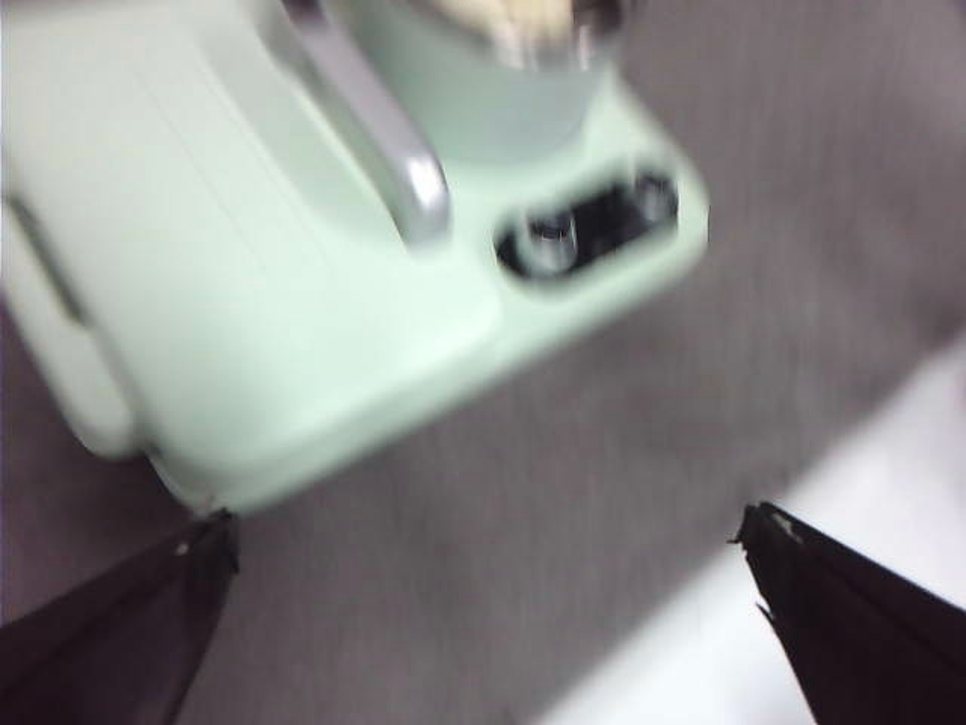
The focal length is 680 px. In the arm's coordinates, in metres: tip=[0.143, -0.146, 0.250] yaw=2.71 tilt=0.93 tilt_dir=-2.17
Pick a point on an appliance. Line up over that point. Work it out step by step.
Appliance: at (257, 275)
Spot straight below the gripper: (385, 690)
Offset right in the picture ≈ -0.077 m
Offset up in the picture ≈ 0.151 m
Picture right, in the arm's axes = (cos(yaw), sin(yaw)) = (cos(2.71), sin(2.71)) = (-0.908, 0.418)
Picture up, in the arm's axes = (-sin(yaw), cos(yaw)) = (-0.418, -0.908)
Move = offset right × picture right + offset up × picture up = -0.077 × (-0.908, 0.418) + 0.151 × (-0.418, -0.908) = (0.007, -0.169) m
Goal = tip + move = (0.143, -0.146) + (0.007, -0.169) = (0.150, -0.315) m
Distance to move = √(0.007² + (-0.169)²) = 0.169 m
Lined up already (within 0.02 m)? 0.169 ≥ 0.02, so no
